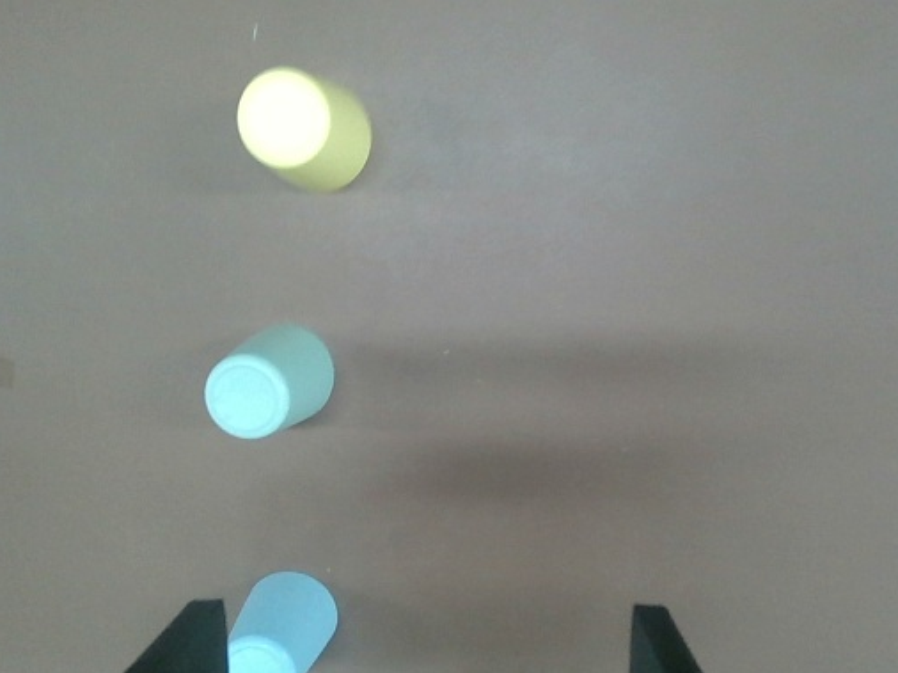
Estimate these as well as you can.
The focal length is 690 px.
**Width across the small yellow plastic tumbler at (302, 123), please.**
0.062 m

